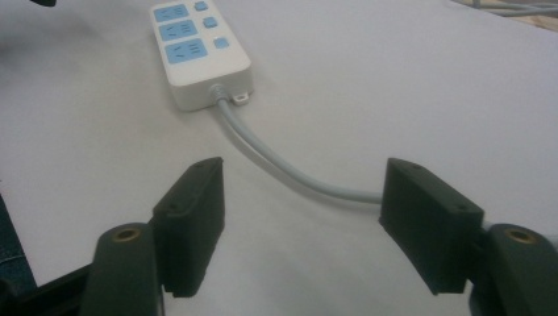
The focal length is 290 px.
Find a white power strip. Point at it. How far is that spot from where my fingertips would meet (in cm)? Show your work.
Where the fingertips would meet: pixel (301, 174), depth ≈ 11.2 cm
White power strip: pixel (205, 61), depth ≈ 24.6 cm
Ahead = object depth - fingertip depth = 24.6 - 11.2 = 13.4 cm
Right of the fingertips ≈ -7.1 cm
Down from the fingertips ≈ -9.0 cm
Distance = √(ahead² + right² + down²) = √(13.4² + (-7.1)² + (-9.0)²) = 17.6 cm
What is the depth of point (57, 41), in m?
0.33
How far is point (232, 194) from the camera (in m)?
0.20
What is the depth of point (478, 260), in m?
0.07
